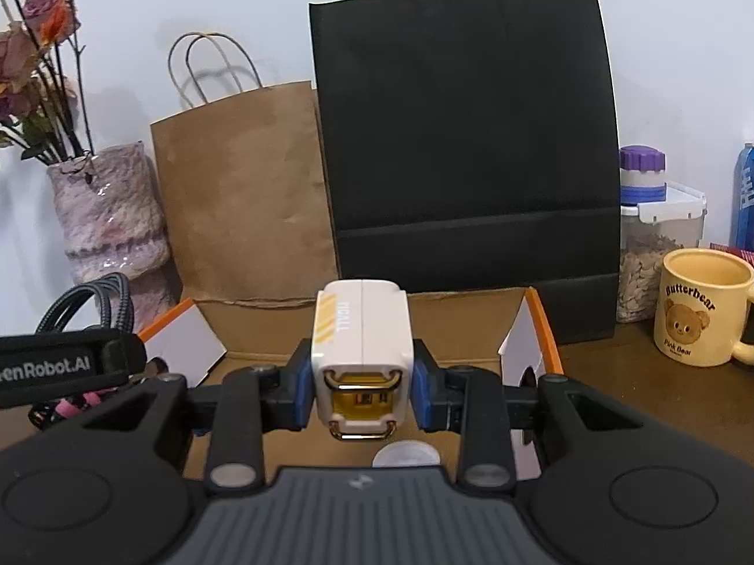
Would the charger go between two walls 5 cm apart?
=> Yep.
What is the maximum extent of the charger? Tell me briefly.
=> Taking its longest dimension, the charger measures about 5.5 cm.
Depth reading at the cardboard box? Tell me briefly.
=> The depth of the cardboard box is 41.4 cm.
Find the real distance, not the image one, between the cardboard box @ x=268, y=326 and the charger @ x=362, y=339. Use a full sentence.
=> Measured in 3D, the distance from the cardboard box to the charger is 30.4 cm.
